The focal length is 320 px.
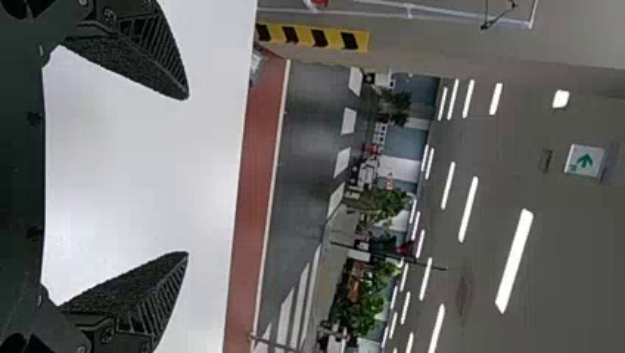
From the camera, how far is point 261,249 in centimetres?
337.4

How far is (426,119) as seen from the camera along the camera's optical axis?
14461 mm

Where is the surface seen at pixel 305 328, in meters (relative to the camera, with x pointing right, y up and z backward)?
(-0.142, -3.206, -6.622)

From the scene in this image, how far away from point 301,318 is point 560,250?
14.706 feet

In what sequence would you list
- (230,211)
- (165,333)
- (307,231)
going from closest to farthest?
(165,333)
(230,211)
(307,231)

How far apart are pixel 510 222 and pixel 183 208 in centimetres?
461.7

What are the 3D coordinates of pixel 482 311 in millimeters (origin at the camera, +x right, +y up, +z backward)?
(2383, -1910, -4438)

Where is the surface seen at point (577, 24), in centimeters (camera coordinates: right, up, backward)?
(134.6, 77.1, -161.1)

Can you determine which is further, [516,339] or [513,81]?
[516,339]

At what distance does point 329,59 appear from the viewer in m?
2.46

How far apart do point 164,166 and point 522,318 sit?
13.380ft

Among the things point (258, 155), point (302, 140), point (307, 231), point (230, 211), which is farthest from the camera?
point (307, 231)

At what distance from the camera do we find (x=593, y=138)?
8.909 feet

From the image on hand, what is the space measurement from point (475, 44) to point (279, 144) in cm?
201.1

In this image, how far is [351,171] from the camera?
31.926 feet

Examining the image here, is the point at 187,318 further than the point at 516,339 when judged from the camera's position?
No

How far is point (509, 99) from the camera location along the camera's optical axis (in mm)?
5046

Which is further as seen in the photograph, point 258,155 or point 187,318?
point 258,155

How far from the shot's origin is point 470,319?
4843 mm

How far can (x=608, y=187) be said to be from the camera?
2.43 metres

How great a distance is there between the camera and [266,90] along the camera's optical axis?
8.936 feet

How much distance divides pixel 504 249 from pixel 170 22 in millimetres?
4745

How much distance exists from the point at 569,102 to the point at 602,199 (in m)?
1.24
